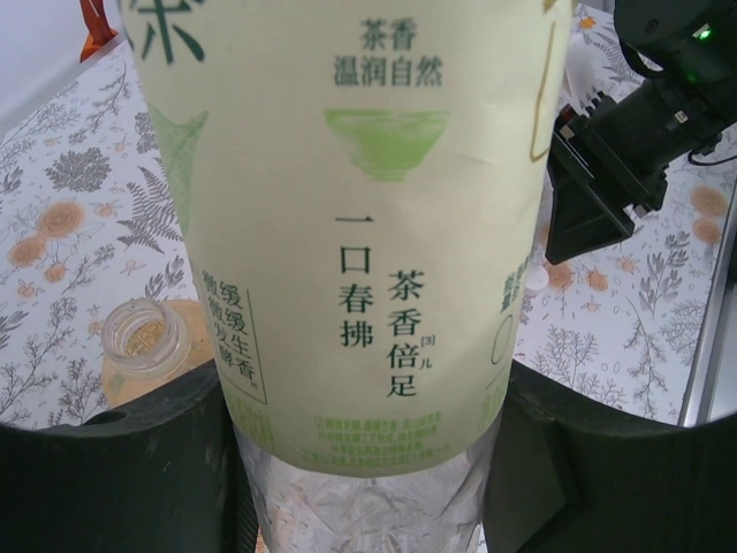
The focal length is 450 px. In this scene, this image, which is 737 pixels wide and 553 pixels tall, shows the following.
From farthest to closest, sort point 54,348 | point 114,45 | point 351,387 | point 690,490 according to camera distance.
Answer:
point 114,45, point 54,348, point 351,387, point 690,490

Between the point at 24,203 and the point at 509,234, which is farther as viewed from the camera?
the point at 24,203

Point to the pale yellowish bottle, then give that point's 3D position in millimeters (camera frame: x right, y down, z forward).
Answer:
(369, 230), at (1, -6, 56)

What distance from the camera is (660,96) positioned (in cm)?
29.1

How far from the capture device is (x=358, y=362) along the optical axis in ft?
0.217

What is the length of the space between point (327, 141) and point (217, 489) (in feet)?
0.235

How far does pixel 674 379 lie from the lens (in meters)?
0.389

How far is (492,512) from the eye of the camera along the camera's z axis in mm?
101

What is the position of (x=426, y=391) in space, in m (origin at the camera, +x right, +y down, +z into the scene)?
(0.010, 0.018, 0.071)

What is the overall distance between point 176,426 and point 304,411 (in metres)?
0.020

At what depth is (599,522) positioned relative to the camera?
6.0cm

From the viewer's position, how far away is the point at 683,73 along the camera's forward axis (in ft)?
0.822

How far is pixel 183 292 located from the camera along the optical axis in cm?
40.4

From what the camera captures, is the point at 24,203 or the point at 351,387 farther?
the point at 24,203

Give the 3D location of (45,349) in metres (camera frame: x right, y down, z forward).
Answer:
(-0.268, 0.061, 0.375)

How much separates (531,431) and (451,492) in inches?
0.92

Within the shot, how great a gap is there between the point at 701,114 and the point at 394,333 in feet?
1.042

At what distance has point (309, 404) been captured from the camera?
71mm
